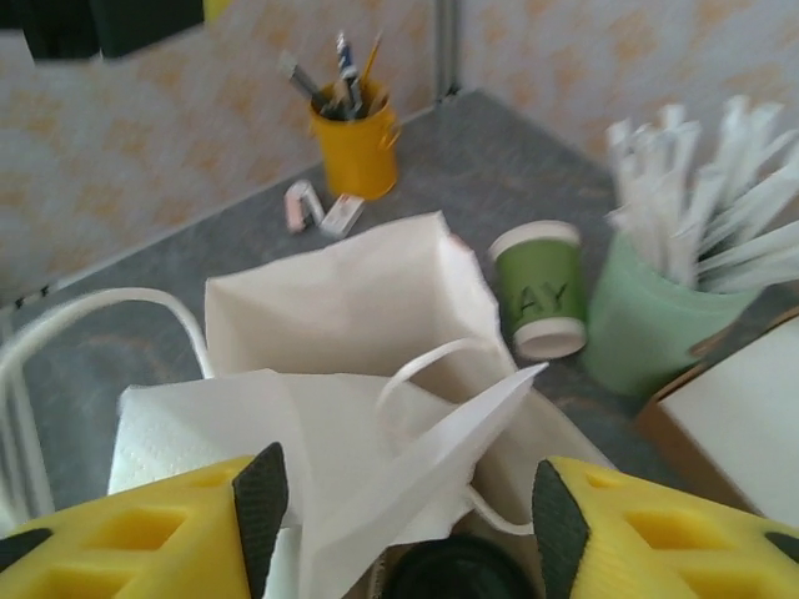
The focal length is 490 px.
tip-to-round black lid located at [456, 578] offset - Right 3 cm, down 18 cm and forward 10 cm.
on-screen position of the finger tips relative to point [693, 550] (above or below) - Above.
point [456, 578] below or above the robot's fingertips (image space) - Below.
